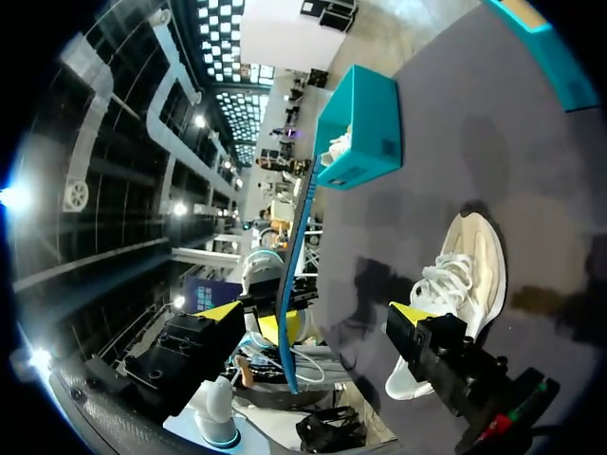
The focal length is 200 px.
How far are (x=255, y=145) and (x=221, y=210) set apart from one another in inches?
111.39

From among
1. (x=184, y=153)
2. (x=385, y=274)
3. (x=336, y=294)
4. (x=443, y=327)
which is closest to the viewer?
(x=443, y=327)

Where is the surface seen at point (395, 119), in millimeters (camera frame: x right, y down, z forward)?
(202, -292, 427)

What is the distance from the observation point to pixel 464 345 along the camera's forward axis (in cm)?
5.2

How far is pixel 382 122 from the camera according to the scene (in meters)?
0.416

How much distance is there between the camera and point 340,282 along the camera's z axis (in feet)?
2.387

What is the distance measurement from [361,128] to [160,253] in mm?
7300

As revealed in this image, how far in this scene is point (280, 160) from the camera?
6.108 m

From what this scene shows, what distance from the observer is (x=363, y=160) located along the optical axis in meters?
0.438

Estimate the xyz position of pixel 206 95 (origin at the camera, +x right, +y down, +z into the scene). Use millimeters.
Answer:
(-4111, -5141, 5267)

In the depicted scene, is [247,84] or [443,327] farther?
[247,84]

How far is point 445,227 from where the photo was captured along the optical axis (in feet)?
0.990

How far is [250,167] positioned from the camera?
7012 mm

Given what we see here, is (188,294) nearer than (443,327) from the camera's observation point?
No

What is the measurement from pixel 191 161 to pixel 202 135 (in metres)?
1.172

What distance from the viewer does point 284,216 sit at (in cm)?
297.2

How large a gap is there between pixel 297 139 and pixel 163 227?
5.368 meters

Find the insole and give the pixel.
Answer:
(488, 265)
